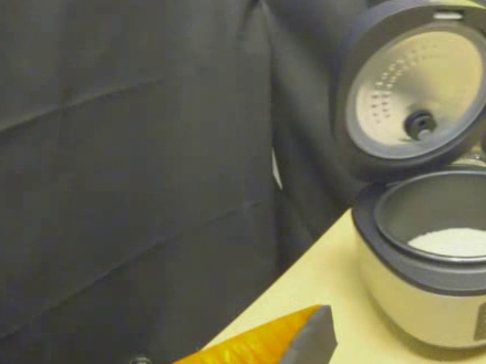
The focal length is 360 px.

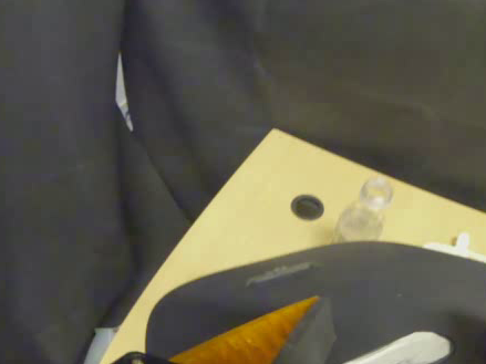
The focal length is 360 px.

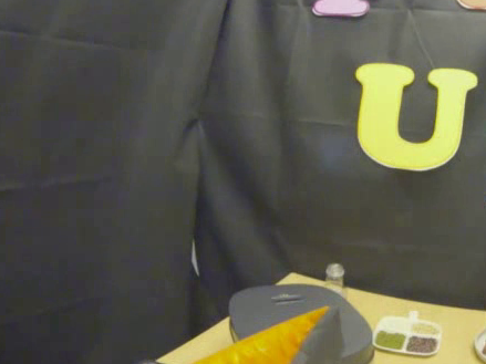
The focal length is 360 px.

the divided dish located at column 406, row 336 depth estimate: 76.7 cm
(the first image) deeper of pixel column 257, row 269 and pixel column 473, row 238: Pixel column 257, row 269
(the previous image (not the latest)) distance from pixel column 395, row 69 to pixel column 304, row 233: 35.8 cm
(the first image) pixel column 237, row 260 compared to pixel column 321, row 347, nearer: Pixel column 321, row 347
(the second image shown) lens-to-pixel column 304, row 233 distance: 60.7 cm
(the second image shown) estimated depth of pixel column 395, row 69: 52.3 cm
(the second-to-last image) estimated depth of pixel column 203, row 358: 11.2 cm
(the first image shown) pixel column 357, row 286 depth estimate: 53.0 cm
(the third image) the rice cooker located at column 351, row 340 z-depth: 56.6 cm
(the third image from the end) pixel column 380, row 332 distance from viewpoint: 42.9 cm
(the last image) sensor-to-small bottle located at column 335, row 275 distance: 92.7 cm
